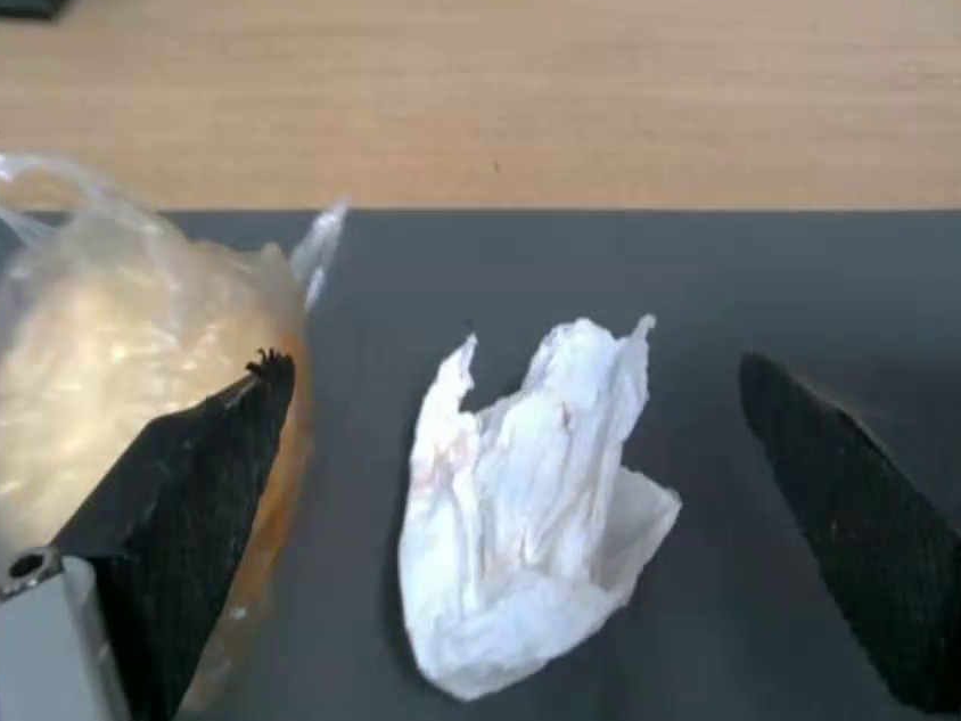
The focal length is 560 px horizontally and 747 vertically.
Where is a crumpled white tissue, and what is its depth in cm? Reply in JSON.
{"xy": [525, 511], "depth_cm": 14.5}
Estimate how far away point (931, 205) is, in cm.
30.7
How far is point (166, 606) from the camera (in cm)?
7.9
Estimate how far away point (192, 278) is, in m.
0.141
